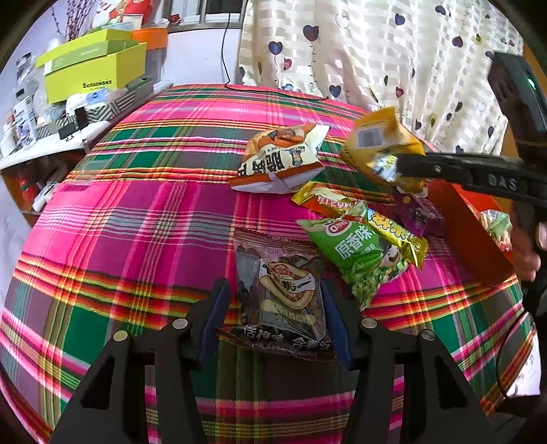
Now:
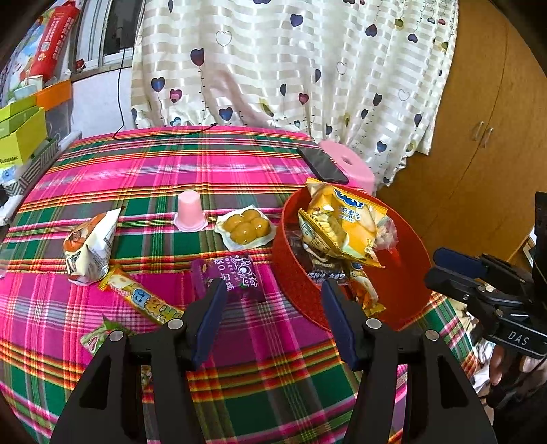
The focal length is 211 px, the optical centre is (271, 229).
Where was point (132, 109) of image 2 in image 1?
[240, 68]
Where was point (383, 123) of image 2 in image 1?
[462, 129]
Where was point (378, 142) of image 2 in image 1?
[457, 146]
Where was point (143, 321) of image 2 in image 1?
hidden
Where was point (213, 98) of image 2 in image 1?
[325, 73]
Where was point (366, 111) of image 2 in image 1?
[450, 115]
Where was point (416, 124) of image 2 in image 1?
[489, 135]
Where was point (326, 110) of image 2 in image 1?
[417, 107]
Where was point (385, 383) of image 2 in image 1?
on the gripper
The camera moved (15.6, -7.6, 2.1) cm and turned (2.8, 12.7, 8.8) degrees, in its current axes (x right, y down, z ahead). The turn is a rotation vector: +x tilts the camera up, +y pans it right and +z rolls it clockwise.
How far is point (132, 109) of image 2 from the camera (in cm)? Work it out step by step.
Same point in image 1: (240, 68)
Lens distortion: too large to triangulate
Depth ≈ 48.3 cm
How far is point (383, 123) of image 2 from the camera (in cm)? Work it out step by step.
Same point in image 1: (462, 129)
Lens distortion: too large to triangulate
Depth ≈ 73.7 cm
